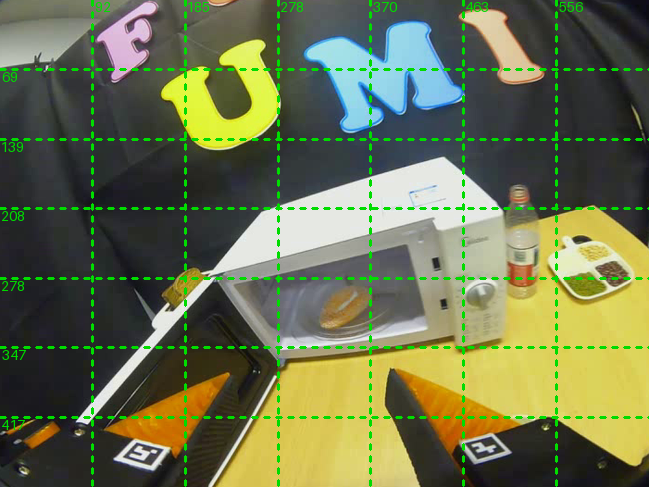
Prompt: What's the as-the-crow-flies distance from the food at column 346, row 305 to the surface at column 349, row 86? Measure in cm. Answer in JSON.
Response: {"answer_cm": 56.0}

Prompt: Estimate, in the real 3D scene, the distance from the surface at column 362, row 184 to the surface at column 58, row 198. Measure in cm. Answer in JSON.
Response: {"answer_cm": 97.9}

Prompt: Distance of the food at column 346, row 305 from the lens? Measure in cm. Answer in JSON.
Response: {"answer_cm": 54.1}

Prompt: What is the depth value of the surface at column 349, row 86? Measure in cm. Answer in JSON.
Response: {"answer_cm": 61.1}

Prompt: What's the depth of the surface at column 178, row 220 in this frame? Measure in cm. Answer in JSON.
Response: {"answer_cm": 79.9}

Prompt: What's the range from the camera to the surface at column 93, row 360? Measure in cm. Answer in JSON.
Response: {"answer_cm": 80.7}

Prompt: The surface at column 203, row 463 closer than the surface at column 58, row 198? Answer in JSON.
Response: {"answer": true}

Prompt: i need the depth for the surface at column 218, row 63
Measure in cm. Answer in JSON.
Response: {"answer_cm": 59.6}

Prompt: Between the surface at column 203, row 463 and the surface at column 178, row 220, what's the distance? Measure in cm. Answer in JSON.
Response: {"answer_cm": 84.0}

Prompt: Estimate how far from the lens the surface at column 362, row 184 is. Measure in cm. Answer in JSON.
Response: {"answer_cm": 59.6}

